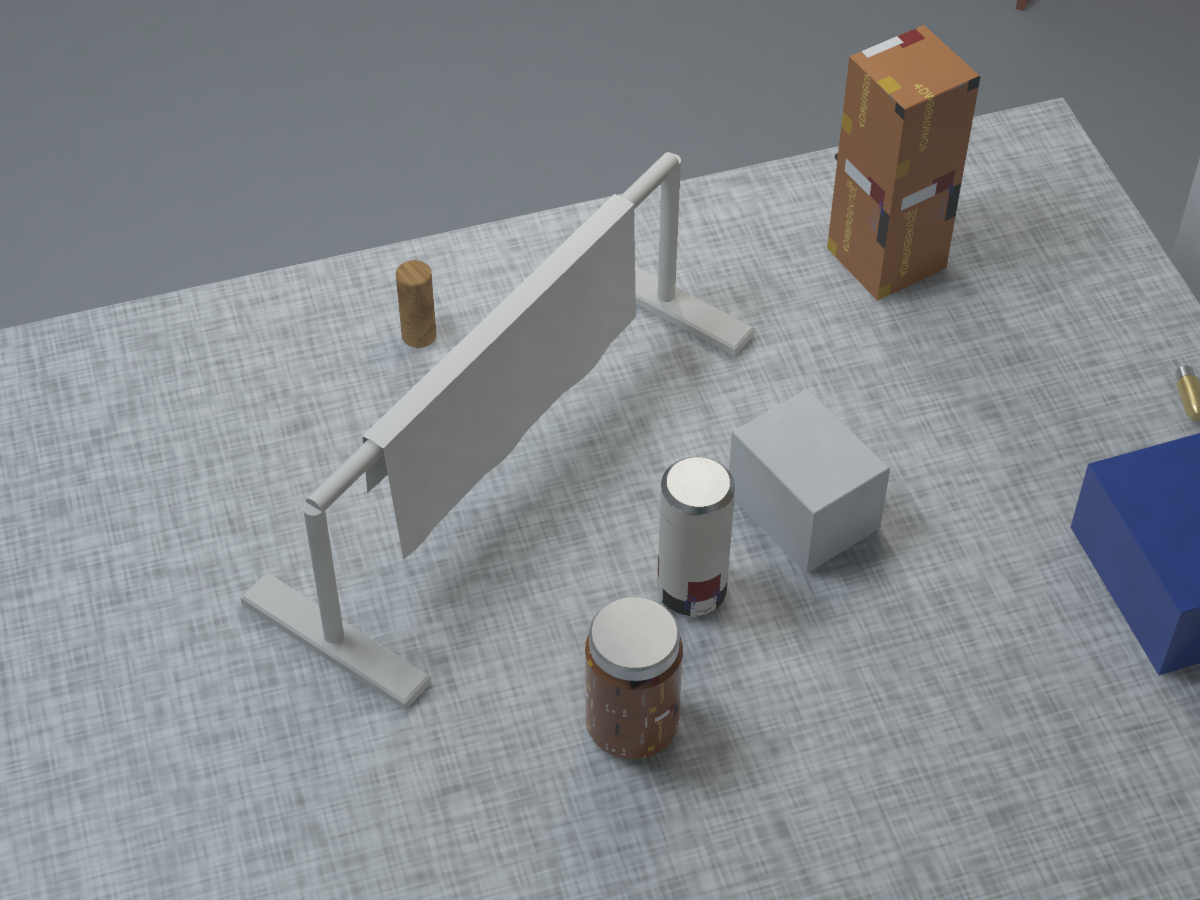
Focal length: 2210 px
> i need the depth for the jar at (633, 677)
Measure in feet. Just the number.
4.9
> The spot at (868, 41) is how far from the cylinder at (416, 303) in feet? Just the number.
5.5
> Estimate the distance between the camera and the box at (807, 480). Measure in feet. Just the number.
5.4
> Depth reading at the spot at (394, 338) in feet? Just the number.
6.1
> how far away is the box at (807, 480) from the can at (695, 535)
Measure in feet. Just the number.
0.4
